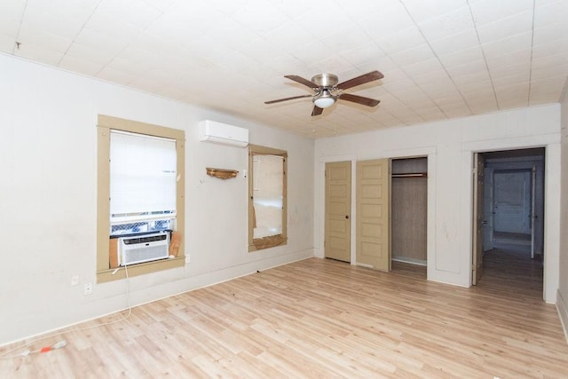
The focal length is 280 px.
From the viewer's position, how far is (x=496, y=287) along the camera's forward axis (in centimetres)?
431

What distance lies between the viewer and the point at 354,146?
566cm

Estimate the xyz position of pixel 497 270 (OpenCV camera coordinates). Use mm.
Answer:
(4081, 1544, 5277)

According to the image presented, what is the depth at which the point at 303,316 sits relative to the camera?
10.6 feet

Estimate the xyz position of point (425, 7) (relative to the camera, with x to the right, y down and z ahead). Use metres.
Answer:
(0.95, -1.22, 1.86)

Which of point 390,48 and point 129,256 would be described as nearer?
point 390,48

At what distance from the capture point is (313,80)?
2.68 metres

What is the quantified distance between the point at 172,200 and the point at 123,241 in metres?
0.78

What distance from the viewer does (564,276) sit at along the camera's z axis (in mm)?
3197

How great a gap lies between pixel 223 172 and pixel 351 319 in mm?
2735

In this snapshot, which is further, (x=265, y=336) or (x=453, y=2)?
(x=265, y=336)

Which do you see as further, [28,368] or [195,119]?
[195,119]

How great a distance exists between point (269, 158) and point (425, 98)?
2758mm

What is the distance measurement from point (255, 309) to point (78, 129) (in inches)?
113

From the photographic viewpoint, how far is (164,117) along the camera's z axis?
374cm

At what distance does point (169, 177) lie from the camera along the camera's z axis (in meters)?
3.77

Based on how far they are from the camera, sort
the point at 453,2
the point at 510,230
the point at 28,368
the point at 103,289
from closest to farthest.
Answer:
the point at 453,2, the point at 28,368, the point at 103,289, the point at 510,230

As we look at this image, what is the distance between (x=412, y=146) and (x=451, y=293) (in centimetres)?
247

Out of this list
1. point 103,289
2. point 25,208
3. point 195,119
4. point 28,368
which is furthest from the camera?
point 195,119

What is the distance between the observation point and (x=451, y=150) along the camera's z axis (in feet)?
14.9

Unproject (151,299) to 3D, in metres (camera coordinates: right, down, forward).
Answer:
(-1.72, 1.43, 3.58)

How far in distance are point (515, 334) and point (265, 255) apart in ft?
11.8

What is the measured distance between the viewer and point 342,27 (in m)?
2.07
